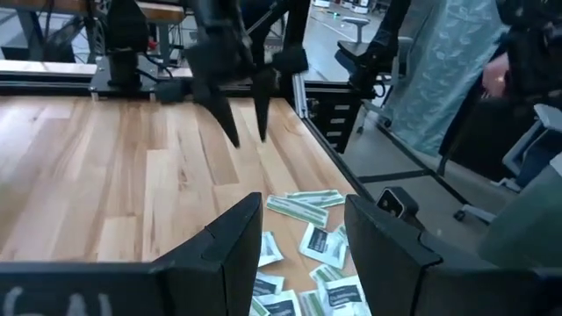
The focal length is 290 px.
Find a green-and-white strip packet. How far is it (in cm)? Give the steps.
Pixel: (301, 211)
Edges: (268, 200), (327, 219)
Size in the image = √((327 - 268)² + (219 - 200)²) = 62 px
Physical size ≈ 8.9 cm
Depth = focal length · physical size / size in the image = 290 · 8.9 / 62 = 41.6 cm
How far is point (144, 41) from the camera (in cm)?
55.9
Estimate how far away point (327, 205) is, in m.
0.427
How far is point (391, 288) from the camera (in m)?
0.073
